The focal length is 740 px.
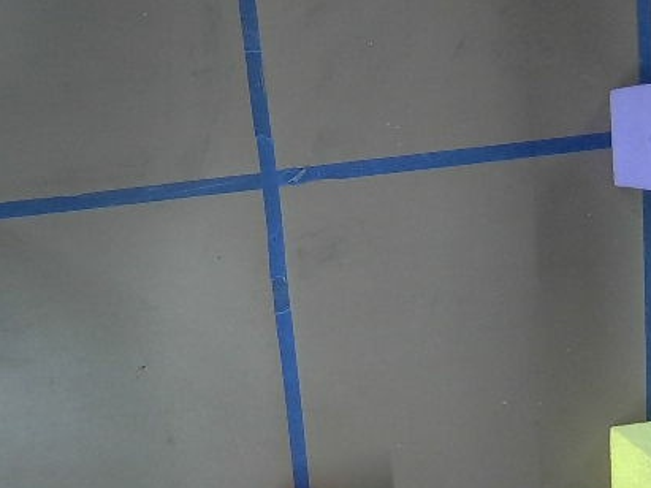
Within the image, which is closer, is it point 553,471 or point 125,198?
point 125,198

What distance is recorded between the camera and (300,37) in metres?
0.447

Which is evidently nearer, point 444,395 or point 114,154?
point 114,154

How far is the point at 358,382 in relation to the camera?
477mm

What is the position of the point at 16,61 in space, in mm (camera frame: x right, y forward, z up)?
(-184, 434, 109)

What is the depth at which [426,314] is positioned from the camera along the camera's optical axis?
0.476 metres

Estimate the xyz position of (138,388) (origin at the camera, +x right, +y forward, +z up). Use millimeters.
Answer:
(-120, 465, -93)

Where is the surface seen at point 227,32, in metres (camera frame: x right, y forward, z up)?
(-0.059, 0.443, 0.126)

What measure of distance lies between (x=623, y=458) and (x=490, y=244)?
164 mm

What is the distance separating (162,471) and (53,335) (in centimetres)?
11.4

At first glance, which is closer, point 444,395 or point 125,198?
point 125,198

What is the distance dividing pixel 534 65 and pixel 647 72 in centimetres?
7.0

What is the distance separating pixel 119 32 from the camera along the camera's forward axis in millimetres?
437

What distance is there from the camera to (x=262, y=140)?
453 mm

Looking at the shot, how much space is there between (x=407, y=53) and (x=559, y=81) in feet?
0.313

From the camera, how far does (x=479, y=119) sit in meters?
0.463

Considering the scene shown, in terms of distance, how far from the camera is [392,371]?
18.84 inches

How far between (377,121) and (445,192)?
62mm

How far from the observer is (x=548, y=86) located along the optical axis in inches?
18.29

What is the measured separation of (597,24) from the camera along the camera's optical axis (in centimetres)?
46.3

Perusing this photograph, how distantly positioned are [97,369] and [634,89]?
14.39 inches
